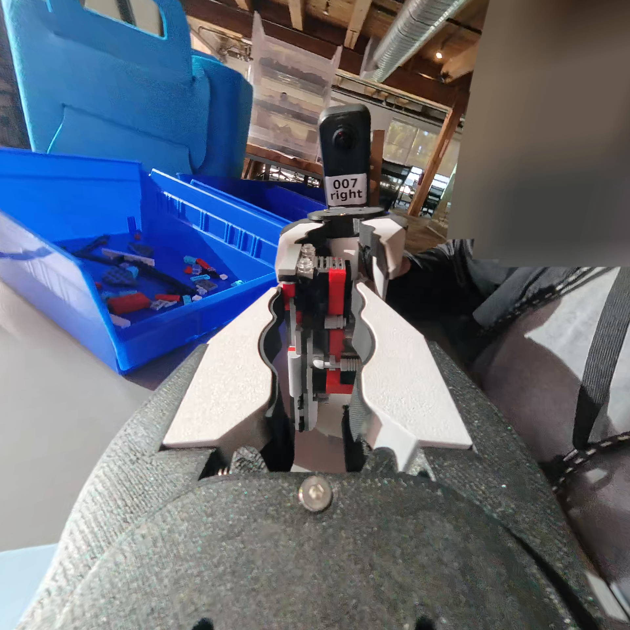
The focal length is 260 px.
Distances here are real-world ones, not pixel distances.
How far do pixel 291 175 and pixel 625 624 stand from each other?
534.5cm

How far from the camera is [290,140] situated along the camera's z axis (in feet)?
4.83

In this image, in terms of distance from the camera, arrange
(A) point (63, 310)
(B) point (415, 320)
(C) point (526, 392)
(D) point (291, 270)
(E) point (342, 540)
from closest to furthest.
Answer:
(E) point (342, 540)
(D) point (291, 270)
(A) point (63, 310)
(C) point (526, 392)
(B) point (415, 320)

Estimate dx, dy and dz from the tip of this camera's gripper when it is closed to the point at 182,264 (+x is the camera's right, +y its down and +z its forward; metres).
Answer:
(-0.191, -0.057, 0.229)

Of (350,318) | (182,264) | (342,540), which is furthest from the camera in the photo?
(182,264)

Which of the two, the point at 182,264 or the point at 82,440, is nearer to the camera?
the point at 82,440

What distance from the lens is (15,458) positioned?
0.15 m

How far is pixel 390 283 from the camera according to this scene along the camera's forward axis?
1.231 feet

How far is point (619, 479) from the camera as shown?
0.19 meters

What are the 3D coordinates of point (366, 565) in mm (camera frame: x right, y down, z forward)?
(8, 40, 42)

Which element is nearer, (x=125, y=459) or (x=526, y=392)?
(x=125, y=459)

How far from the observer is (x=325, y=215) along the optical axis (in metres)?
0.24

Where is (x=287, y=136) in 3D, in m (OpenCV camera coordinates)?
(-0.152, -0.988, 1.465)

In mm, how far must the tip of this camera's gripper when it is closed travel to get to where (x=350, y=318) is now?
28

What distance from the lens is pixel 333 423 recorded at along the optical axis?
22.7cm

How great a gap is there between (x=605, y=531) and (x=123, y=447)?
0.31m

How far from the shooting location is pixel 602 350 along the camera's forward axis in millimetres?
205

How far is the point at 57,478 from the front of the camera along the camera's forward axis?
0.15 metres

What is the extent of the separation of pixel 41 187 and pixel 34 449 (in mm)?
323

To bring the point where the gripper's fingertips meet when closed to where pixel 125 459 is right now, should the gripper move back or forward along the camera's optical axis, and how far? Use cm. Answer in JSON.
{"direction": "back", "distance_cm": 9.3}

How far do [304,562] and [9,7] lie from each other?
693 millimetres

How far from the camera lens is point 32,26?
36.5 centimetres

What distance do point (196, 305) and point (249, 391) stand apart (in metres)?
0.18

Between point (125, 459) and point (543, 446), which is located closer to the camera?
point (125, 459)

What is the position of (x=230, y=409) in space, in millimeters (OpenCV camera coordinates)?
(-22, 25, 71)

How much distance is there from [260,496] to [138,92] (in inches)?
22.61

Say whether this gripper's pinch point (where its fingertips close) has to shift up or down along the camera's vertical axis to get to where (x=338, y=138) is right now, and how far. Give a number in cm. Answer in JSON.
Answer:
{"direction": "up", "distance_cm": 13.7}
